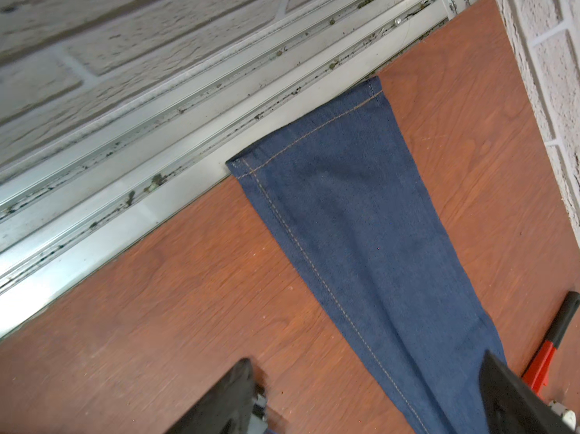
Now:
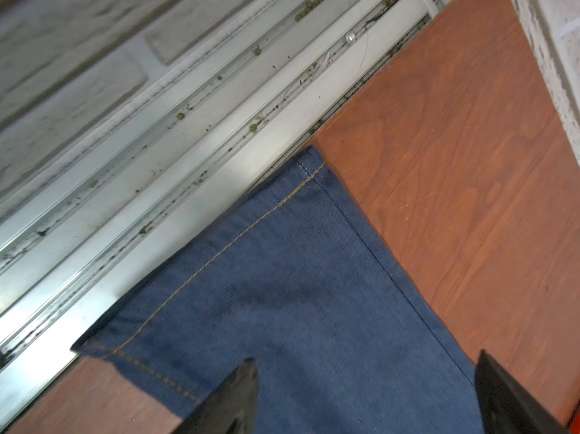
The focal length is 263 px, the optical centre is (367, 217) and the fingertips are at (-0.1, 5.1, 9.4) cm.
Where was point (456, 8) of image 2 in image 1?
[466, 16]
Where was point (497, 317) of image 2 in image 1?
[484, 244]
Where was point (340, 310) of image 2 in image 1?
[382, 196]
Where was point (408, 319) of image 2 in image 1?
[424, 220]
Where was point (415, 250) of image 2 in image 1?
[432, 173]
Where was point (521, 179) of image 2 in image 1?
[504, 143]
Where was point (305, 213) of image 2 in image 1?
[368, 119]
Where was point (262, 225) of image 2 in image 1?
[342, 120]
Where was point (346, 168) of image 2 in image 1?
[393, 101]
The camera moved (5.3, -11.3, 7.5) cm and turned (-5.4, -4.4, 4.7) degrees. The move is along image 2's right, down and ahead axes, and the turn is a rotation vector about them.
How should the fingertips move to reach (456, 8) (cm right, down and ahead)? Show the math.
Match in image 1: (466, 16)
Lens distortion: small, but non-square pixels can throw off triangulation
Estimated depth ≈ 22.0 cm
Right of the camera ≈ 7.4 cm
Down from the camera ≈ -16.4 cm
Offset = (right, down, depth) - fingertips = (7.4, -16.4, 22.0) - (-0.1, 5.1, 9.4) = (7.5, -21.5, 12.6) cm
Is that point where the fingertips would close? no
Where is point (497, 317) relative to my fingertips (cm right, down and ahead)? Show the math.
Match in image 1: (484, 244)
Lens distortion: small
Corrected for the turn = (484, 244) rotated by (5.4, 4.4, -4.7) degrees = (509, 209)
Disparity in y = 209 - 317 = -108 px
Pixels from centre = 209 - 217 = -8 px
Depth = (focal length · move down - pixels from centre · move ahead) / disparity = (263 · (-11.3) - (-8) · 7.5) / (-108) = (-2971.9 - (-60)) / (-108) = -2911.9 / (-108) = 27.0 cm
Right of the camera ≈ 13.3 cm
Down from the camera ≈ 9.6 cm
Offset = (right, down, depth) - fingertips = (13.3, 9.6, 27.0) - (-0.1, 5.1, 9.4) = (13.4, 4.5, 17.6) cm
Is that point where the fingertips would close? no
